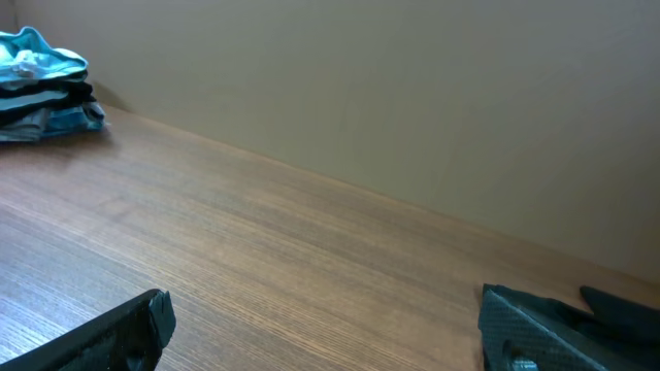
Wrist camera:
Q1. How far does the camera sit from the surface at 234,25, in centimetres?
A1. Approximately 60.8 centimetres

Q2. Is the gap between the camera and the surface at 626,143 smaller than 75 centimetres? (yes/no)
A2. Yes

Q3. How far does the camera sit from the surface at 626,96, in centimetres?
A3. Approximately 45.9 centimetres

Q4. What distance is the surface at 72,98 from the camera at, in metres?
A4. Approximately 0.563 metres

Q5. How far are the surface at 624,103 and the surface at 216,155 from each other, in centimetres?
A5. Approximately 65.9 centimetres

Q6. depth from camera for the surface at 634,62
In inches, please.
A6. Approximately 17.4 inches

